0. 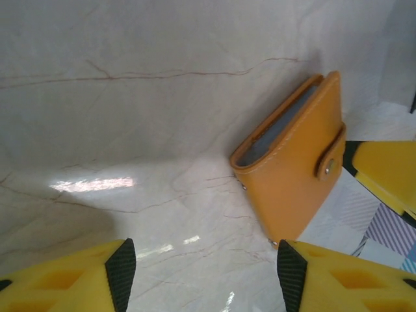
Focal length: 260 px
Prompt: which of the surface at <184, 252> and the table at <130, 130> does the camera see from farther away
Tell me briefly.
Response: the surface at <184, 252>

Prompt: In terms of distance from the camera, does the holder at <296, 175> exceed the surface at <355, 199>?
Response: no

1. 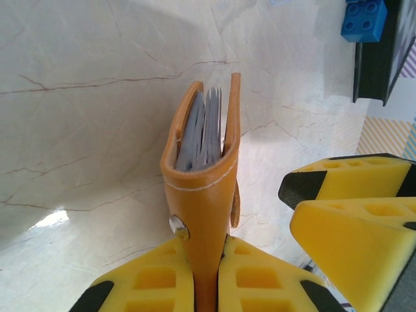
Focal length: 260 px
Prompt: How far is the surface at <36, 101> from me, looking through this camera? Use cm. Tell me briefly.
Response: Approximately 8.2cm.

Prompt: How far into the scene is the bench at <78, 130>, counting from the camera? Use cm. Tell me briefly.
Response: Around 9.5cm.

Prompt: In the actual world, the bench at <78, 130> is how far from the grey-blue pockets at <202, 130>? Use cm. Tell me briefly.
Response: roughly 4.8cm

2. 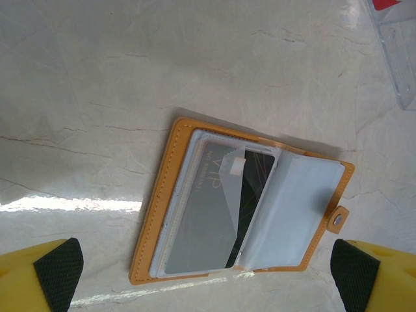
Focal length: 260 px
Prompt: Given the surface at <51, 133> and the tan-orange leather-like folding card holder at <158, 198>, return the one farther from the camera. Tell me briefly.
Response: It's the tan-orange leather-like folding card holder at <158, 198>.

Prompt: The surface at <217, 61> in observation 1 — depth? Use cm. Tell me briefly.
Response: Approximately 14.2cm.

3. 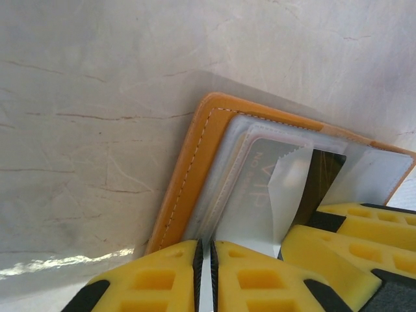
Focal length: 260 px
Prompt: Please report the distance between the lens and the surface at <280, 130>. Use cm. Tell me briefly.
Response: 8.4cm, roughly.

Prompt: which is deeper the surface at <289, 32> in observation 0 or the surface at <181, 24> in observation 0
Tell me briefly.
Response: The surface at <289, 32> in observation 0, I'd say.

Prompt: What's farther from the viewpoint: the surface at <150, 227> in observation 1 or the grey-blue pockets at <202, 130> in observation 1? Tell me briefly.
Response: Farther: the surface at <150, 227> in observation 1

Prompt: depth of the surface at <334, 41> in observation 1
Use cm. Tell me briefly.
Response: 27.1cm or so.

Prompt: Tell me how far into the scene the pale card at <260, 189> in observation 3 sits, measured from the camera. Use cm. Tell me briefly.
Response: Close to 9.1cm.

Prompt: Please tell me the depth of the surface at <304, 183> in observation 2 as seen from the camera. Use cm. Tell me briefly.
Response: Roughly 18.1cm.

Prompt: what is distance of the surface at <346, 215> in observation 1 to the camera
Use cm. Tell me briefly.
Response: I'd estimate 8.7cm.

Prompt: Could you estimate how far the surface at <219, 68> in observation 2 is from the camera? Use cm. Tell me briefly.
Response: I'd estimate 13.6cm.

